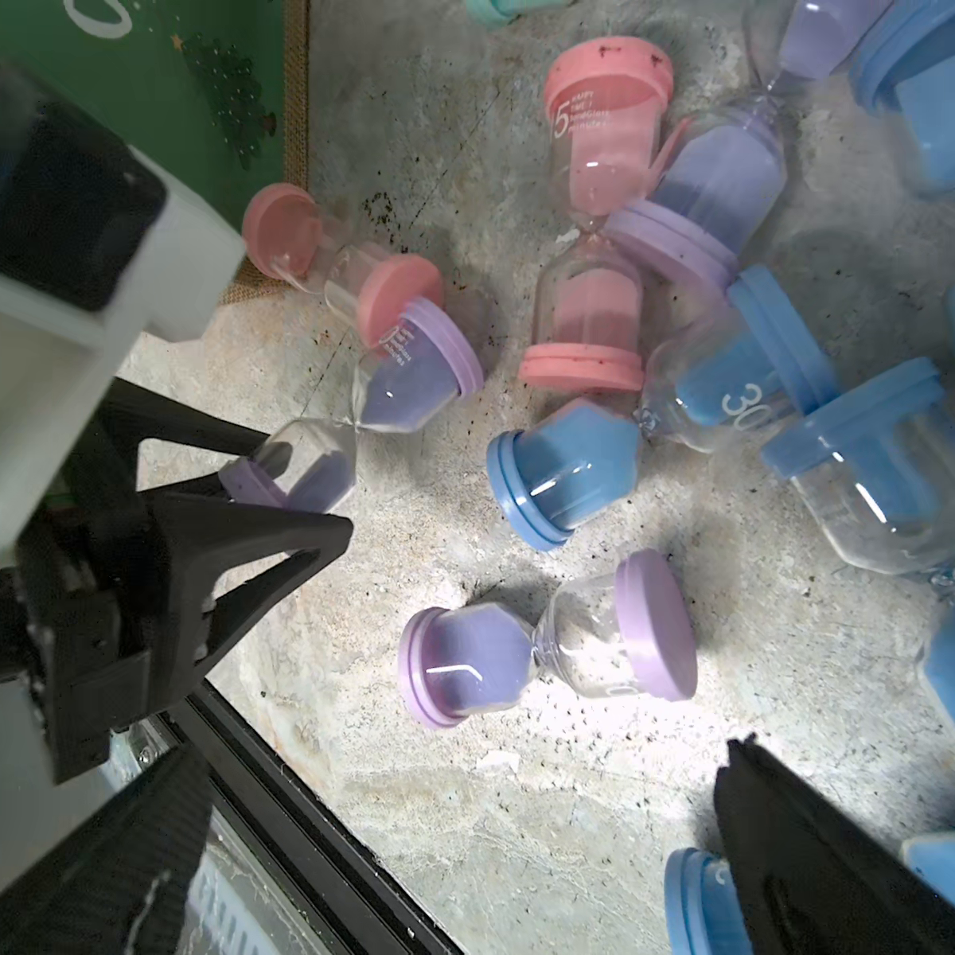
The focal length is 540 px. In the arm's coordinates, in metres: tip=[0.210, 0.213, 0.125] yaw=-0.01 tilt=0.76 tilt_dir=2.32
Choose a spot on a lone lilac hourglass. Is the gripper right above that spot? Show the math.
Lone lilac hourglass: pixel (548, 644)
Spot straight below the gripper: (605, 660)
Error right in the image ≈ -0.020 m
Error up in the image ≈ 0.002 m
Image right, in the arm's axes = (cos(yaw), sin(yaw)) = (cos(-0.01), sin(-0.01)) = (1.000, -0.010)
Image up, in the arm's axes = (-sin(yaw), cos(yaw)) = (0.010, 1.000)
Move = error right × image right + error up × image up = -0.020 × (1.000, -0.010) + 0.002 × (0.010, 1.000) = (-0.020, 0.002) m
Target = tip + move = (0.210, 0.213) + (-0.020, 0.002) = (0.190, 0.215) m
Length of the move = √((-0.020)² + 0.002²) = 0.02010 m
Lined up (within 0.02 m)? 0.02010 ≥ 0.02, so no
